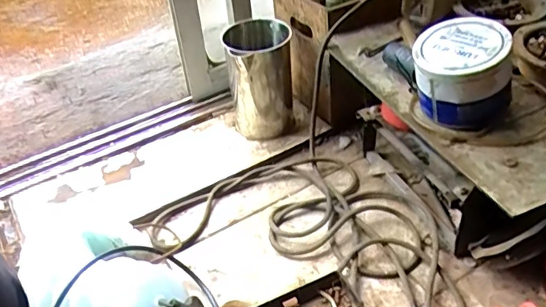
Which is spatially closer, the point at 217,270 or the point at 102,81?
the point at 217,270

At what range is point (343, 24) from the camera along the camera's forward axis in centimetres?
93.3

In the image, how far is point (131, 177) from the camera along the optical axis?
1011mm

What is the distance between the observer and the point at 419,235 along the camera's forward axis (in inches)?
34.15

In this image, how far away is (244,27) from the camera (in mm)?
1021

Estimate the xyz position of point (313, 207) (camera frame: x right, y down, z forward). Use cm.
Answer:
(7.1, 9.5, 93.0)

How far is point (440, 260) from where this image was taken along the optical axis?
0.82 meters

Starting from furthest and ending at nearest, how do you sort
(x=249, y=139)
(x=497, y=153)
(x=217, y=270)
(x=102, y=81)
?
(x=102, y=81) > (x=249, y=139) > (x=217, y=270) > (x=497, y=153)

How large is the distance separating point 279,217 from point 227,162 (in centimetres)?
17.0

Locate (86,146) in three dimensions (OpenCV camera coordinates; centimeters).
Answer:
(-37.6, -1.4, 106.6)

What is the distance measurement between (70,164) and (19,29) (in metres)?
0.64

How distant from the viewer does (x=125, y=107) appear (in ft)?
3.84

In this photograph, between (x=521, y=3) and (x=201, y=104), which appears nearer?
(x=521, y=3)

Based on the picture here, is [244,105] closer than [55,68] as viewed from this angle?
Yes

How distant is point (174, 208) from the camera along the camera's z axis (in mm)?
940

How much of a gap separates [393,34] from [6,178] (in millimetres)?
779

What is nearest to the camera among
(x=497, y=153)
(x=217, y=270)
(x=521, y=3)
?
(x=497, y=153)

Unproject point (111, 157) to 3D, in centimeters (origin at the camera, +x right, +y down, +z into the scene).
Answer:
(-31.6, 0.7, 103.2)

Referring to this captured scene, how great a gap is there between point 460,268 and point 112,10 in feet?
3.74

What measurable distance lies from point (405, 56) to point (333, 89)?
23.9 centimetres

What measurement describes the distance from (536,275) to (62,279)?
0.69 meters

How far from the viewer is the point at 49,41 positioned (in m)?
1.35

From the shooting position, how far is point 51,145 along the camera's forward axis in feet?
3.56
